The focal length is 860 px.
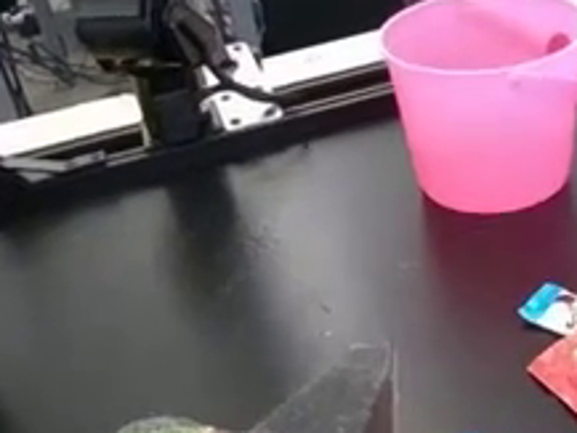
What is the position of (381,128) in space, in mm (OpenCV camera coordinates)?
(81, -75, 738)

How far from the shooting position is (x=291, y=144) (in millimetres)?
746

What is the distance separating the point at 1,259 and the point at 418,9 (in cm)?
36.3

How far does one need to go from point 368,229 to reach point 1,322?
0.255 metres

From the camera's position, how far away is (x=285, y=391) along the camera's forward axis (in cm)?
49.4

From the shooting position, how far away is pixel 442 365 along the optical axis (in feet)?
1.583

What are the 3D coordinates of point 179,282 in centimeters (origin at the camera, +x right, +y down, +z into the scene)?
(-7.2, 4.5, 60.6)

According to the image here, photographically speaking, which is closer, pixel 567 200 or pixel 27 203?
pixel 567 200

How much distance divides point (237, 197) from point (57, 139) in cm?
22.6

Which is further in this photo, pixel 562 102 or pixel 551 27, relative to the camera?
pixel 551 27

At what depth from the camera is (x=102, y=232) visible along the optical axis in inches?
27.07

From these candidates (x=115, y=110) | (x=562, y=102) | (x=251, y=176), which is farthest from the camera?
(x=115, y=110)

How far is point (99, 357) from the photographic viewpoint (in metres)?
0.557

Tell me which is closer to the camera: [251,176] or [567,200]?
[567,200]

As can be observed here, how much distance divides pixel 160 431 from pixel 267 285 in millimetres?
143

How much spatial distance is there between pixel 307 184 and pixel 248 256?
0.313ft

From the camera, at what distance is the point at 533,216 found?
58.7cm

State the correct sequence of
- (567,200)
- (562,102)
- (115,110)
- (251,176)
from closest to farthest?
(562,102)
(567,200)
(251,176)
(115,110)

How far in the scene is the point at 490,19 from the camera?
2.114ft

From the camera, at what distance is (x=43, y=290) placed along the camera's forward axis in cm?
63.2

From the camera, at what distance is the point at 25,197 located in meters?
0.745

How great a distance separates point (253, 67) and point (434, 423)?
1.602 feet

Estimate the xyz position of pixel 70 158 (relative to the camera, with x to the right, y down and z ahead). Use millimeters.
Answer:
(-187, -51, 796)
